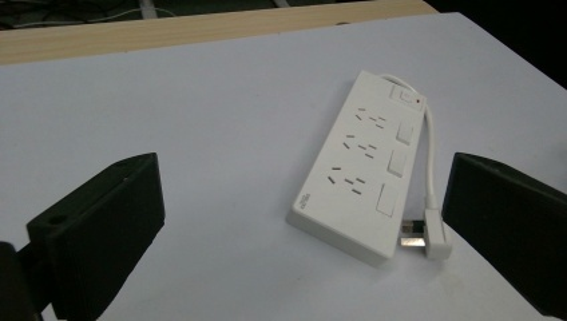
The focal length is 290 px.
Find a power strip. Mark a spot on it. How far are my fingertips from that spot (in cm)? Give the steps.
Where the fingertips would meet: pixel (308, 179), depth ≈ 11.4 cm
Power strip: pixel (349, 203), depth ≈ 23.8 cm
Ahead = object depth - fingertip depth = 23.8 - 11.4 = 12.4 cm
Right of the fingertips ≈ 4.4 cm
Down from the fingertips ≈ 2.8 cm
Total distance = √(ahead² + right² + down²) = √(12.4² + 4.4² + 2.8²) = 13.5 cm
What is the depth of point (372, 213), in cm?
23.6
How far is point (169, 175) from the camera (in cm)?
25.4
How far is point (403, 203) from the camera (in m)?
0.244
